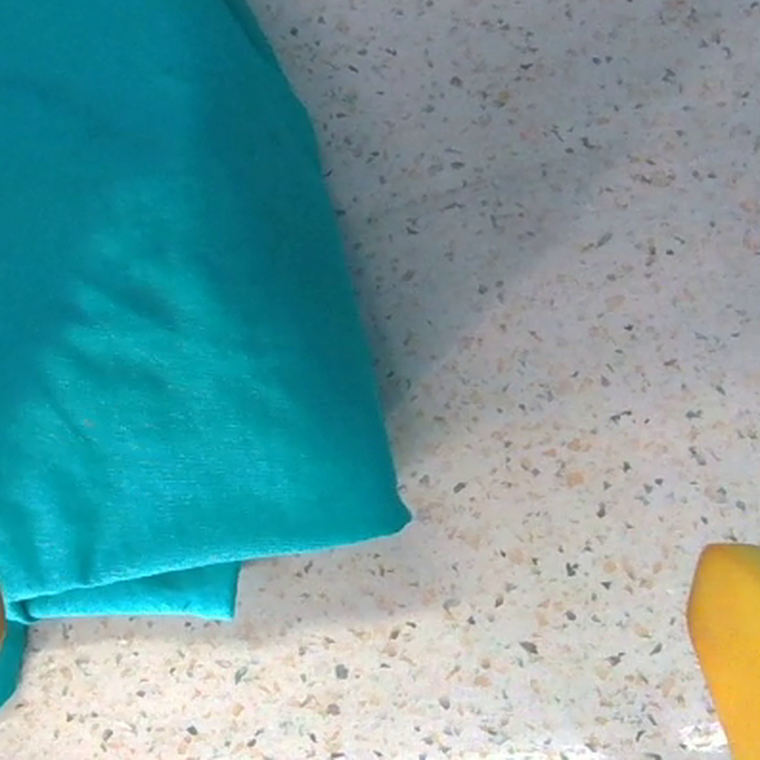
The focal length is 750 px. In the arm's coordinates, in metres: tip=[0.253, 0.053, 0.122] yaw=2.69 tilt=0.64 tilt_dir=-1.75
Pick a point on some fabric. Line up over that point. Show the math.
Fabric: pixel (37, 318)
Going straight down, the gripper lands at: (426, 500)
Offset right in the image ≈ -0.094 m
Offset up in the image ≈ 0.048 m
Image right, in the arm's axes = (cos(yaw), sin(yaw)) = (cos(2.69), sin(2.69)) = (-0.900, 0.436)
Image up, in the arm's axes = (-sin(yaw), cos(yaw)) = (-0.436, -0.900)
Move = offset right × image right + offset up × image up = -0.094 × (-0.900, 0.436) + 0.048 × (-0.436, -0.900) = (0.064, -0.084) m
Goal = tip + move = (0.253, 0.053) + (0.064, -0.084) = (0.317, -0.031) m
Length of the move = √(0.064² + (-0.084)²) = 0.106 m
Already lined up (within 0.02 m)? 0.106 ≥ 0.02, so no
